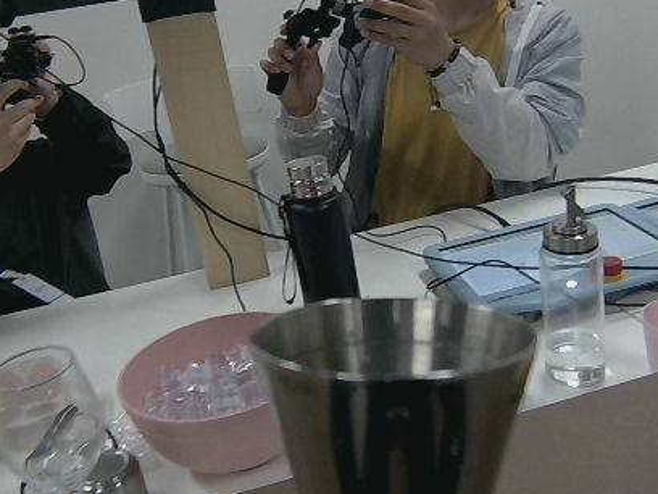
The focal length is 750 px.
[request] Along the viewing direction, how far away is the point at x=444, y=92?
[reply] 1.123 meters.
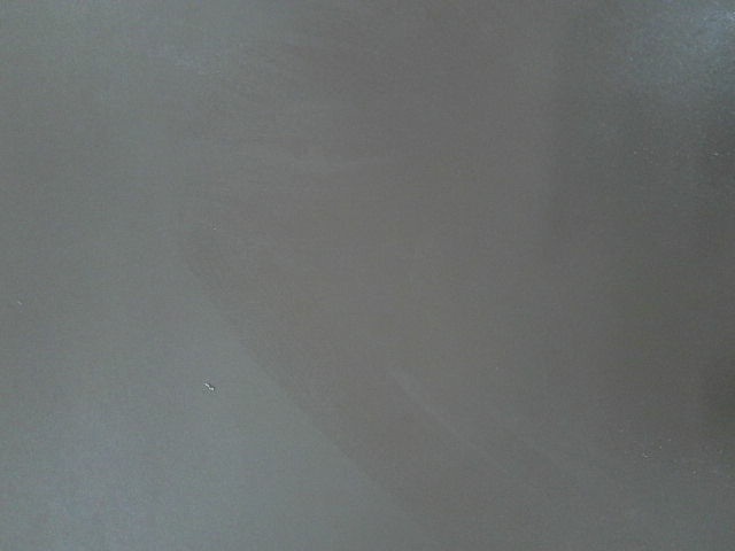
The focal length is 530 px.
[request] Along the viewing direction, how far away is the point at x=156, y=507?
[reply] 0.368 meters.
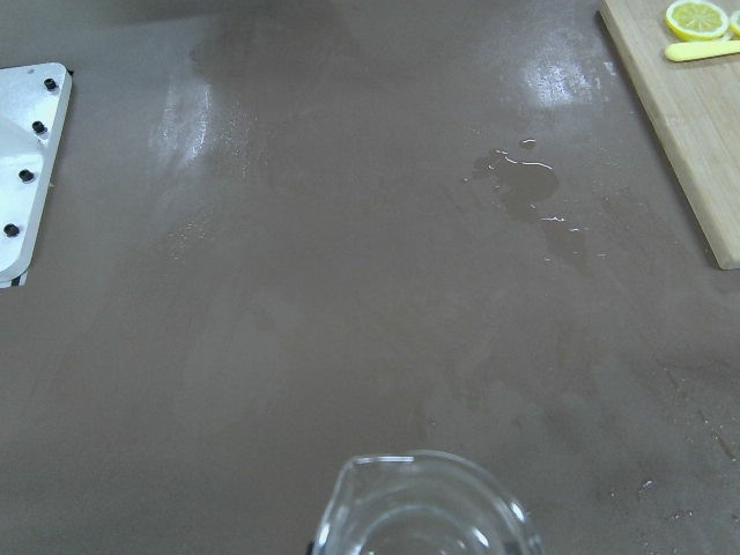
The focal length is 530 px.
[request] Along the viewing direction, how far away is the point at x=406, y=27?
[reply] 0.584 meters.
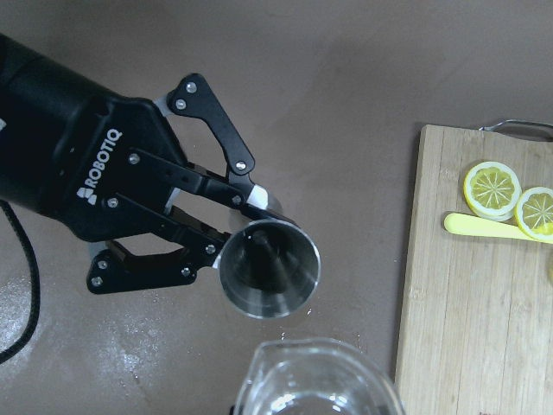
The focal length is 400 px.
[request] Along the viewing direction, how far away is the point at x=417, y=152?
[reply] 0.450 meters.
